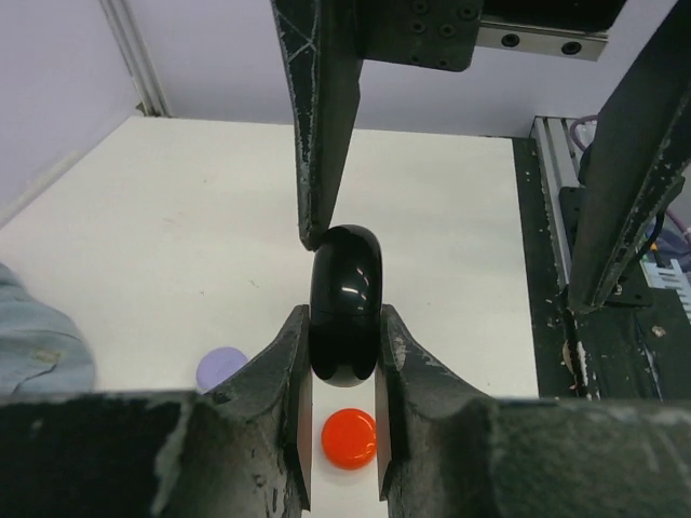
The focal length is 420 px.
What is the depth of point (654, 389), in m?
0.373
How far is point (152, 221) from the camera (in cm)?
57.4
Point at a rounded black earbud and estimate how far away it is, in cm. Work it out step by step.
Pixel: (347, 270)
Endpoints: (343, 385), (348, 226)
Span in pixels = √((348 - 343)² + (385 - 226)²) = 159 px
Actual span ≈ 4.7 cm
Depth = focal length · actual span / span in pixels = 420 · 4.7 / 159 = 12.4 cm
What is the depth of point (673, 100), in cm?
9.4
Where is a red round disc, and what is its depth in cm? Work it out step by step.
Pixel: (349, 432)
Endpoints: (349, 408), (349, 468)
Span in pixels = 468 - 408 = 60 px
Actual span ≈ 4.7 cm
Depth = focal length · actual span / span in pixels = 420 · 4.7 / 60 = 32.9 cm
